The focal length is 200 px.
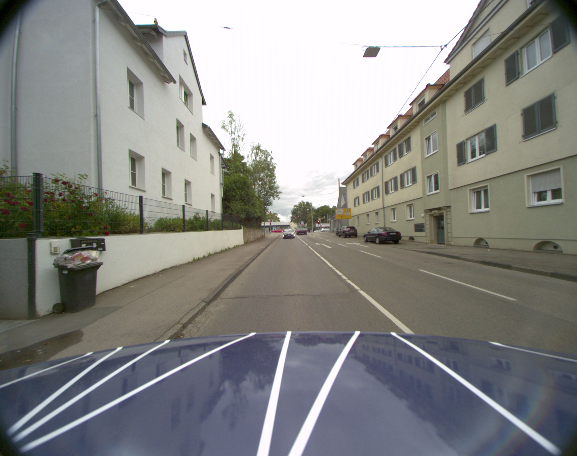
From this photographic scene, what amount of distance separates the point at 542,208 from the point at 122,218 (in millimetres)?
16252

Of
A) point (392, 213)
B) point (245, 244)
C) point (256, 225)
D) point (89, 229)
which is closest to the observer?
point (89, 229)

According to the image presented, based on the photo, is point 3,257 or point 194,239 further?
point 194,239

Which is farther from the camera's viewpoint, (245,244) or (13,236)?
(245,244)

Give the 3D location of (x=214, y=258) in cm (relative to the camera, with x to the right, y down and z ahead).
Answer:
(-394, 149, 1056)

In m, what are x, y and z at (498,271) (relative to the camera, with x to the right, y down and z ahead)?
(7.36, 1.45, 7.13)

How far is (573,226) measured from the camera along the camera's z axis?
760cm

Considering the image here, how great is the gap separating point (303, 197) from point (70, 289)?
3178 centimetres

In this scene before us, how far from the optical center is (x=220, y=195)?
55.3 ft

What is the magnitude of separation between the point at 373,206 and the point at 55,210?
2622cm

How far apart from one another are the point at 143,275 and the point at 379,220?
23.6m

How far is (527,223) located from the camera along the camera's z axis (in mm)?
9073

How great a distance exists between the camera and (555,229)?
8101 millimetres

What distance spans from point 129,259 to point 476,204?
1662cm

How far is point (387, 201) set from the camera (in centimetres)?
2182

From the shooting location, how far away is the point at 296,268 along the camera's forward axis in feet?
28.5

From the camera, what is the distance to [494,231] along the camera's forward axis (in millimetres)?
10555

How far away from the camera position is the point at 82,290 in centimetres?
373

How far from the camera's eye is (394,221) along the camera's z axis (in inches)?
828

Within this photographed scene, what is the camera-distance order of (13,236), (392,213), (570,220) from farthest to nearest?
1. (392,213)
2. (570,220)
3. (13,236)

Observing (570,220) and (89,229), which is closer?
(89,229)

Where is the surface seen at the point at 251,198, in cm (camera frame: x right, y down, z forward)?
(-381, -313, 2014)

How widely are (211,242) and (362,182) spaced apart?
79.0ft
